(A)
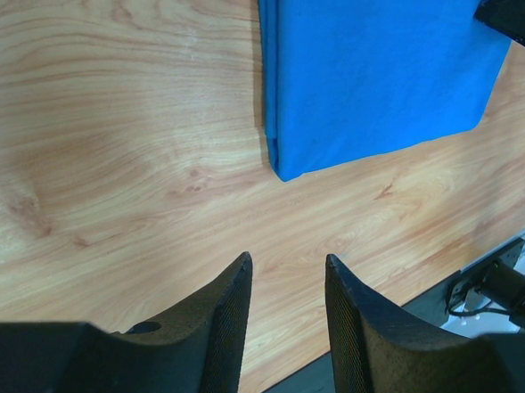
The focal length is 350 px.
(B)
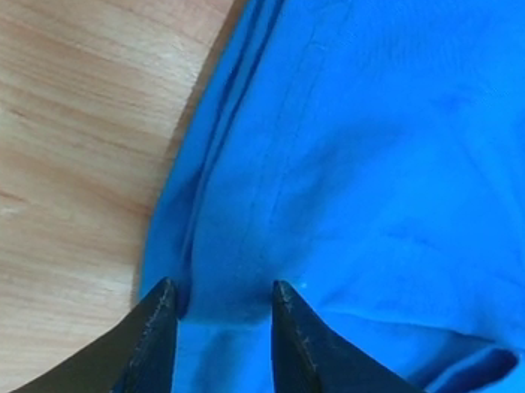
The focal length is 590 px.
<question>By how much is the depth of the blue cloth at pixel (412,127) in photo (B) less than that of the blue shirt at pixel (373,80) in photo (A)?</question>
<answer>8.6 cm</answer>
